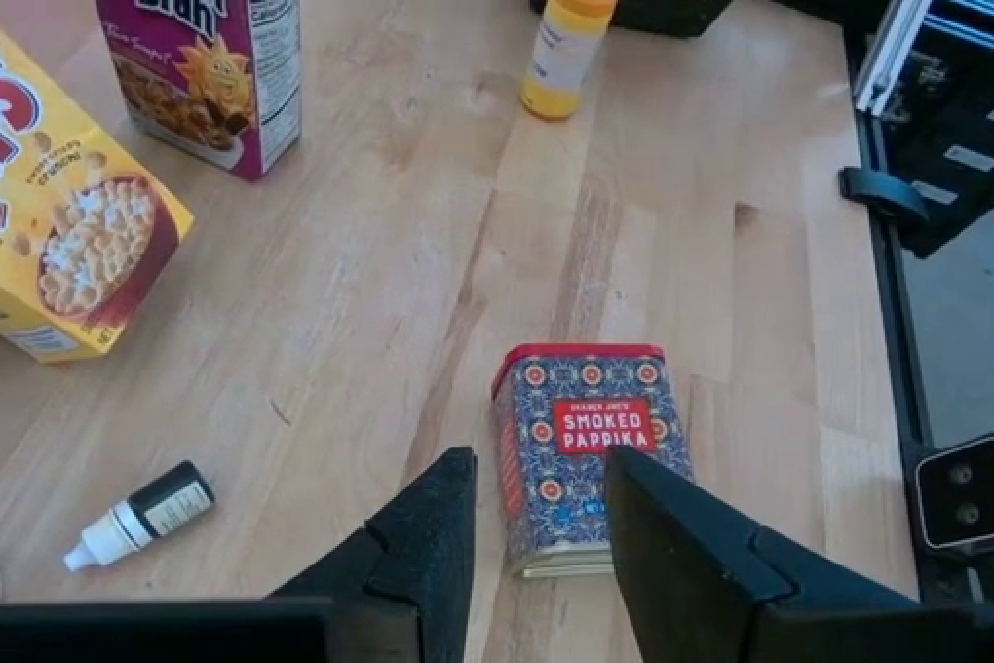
the small dark dropper bottle est. width: 0.017 m
range to the red paprika tin: 0.228 m
